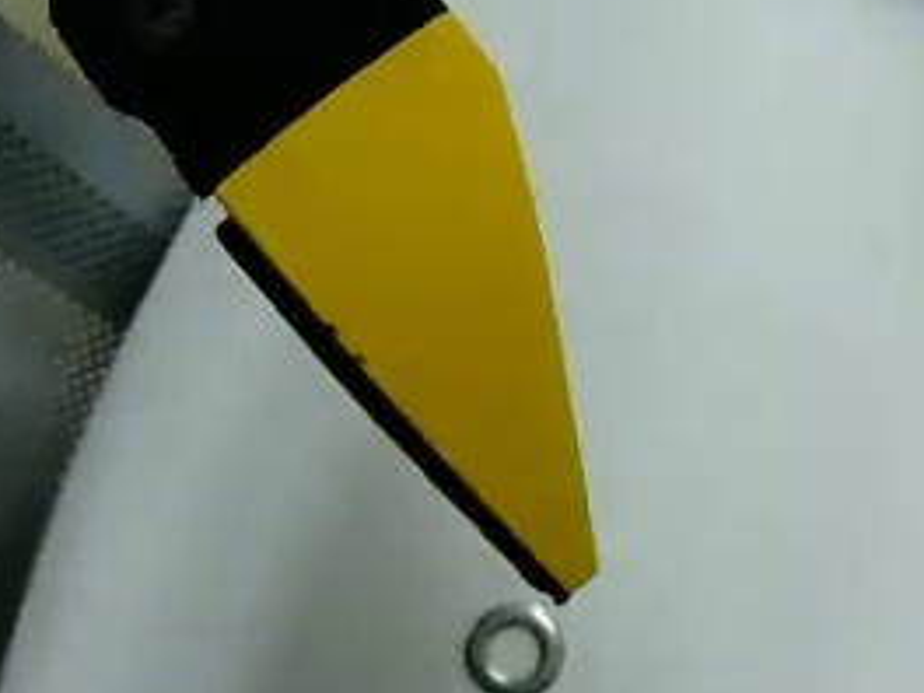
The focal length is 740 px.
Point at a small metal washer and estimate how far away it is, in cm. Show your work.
Location: (530, 621)
Edges: (467, 652), (565, 652)
Size in the image = 565 - 467 = 98 px
True size ≈ 2.0 cm
Depth = focal length · true size / size in the image = 740 · 2.0 / 98 = 15.1 cm
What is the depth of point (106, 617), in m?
0.147
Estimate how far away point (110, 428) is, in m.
0.159
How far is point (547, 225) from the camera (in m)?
0.170
